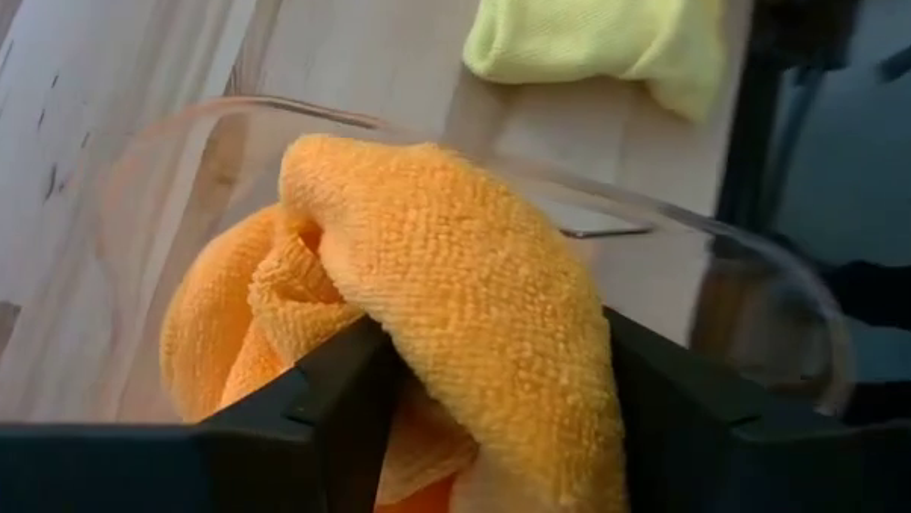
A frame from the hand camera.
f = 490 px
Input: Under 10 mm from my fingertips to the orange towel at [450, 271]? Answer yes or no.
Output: no
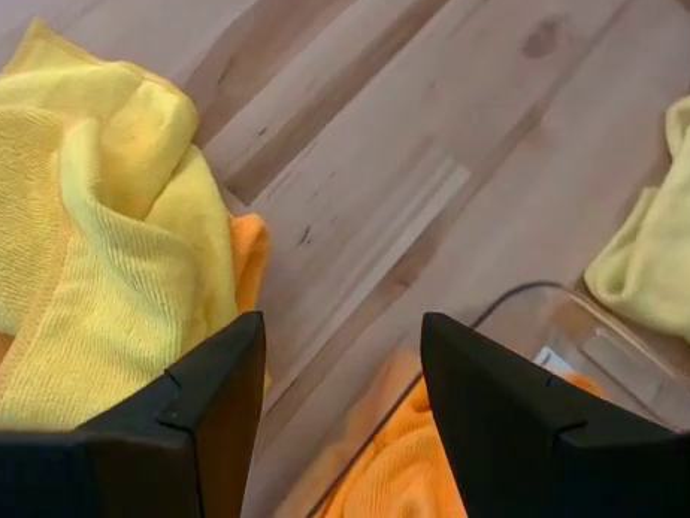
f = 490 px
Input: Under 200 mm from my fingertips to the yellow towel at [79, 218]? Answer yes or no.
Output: yes
